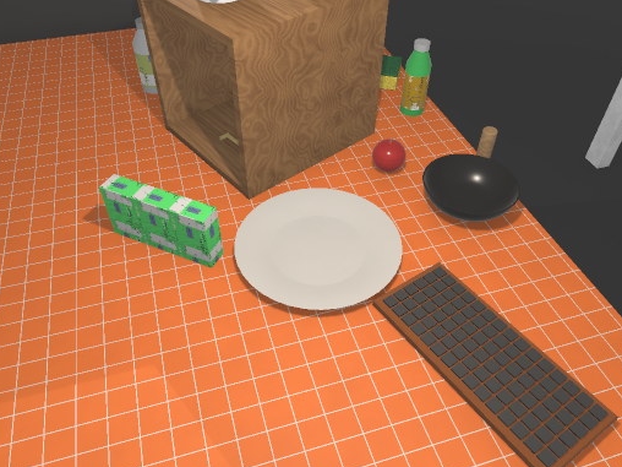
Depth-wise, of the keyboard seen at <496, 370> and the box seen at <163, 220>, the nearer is the keyboard.
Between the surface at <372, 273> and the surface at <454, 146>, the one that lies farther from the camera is the surface at <454, 146>.
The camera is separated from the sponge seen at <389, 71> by 116.8 centimetres.
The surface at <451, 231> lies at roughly 87.3 centimetres from the camera.
